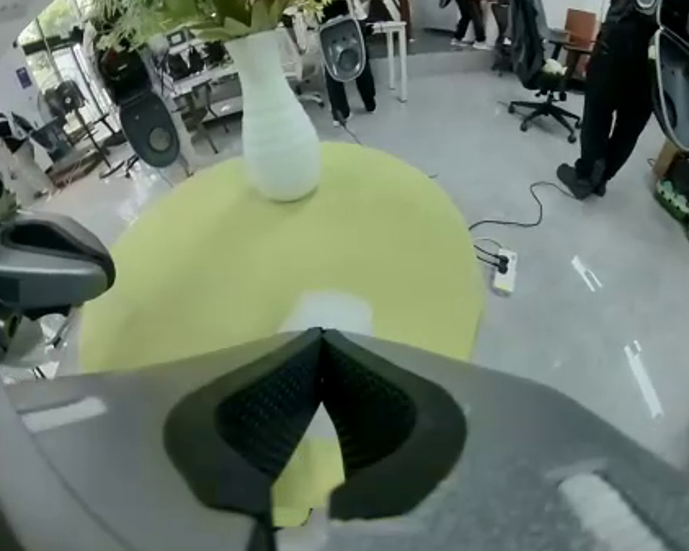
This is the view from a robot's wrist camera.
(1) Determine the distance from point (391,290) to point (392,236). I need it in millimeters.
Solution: about 65 mm
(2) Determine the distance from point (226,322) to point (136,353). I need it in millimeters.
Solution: about 104 mm
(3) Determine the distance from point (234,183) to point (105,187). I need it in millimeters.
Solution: about 3084 mm
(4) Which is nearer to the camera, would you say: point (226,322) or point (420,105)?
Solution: point (226,322)
